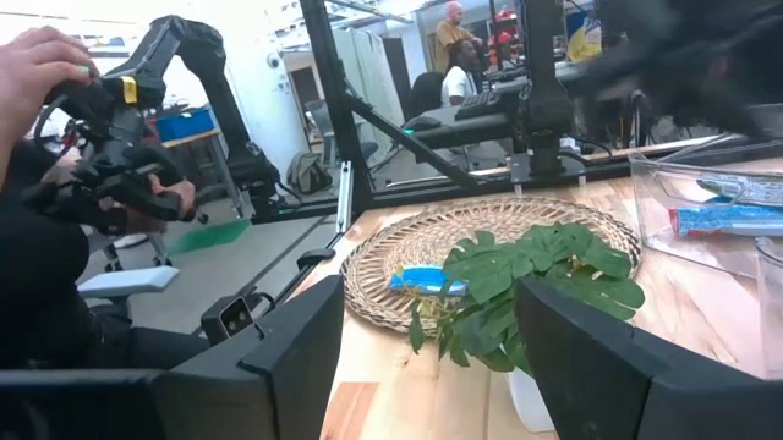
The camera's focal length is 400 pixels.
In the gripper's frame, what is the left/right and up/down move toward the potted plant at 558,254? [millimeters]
Move the gripper 87 mm to the right and 45 mm down.

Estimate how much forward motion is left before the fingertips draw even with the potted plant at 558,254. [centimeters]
11.9 cm along the approach axis.

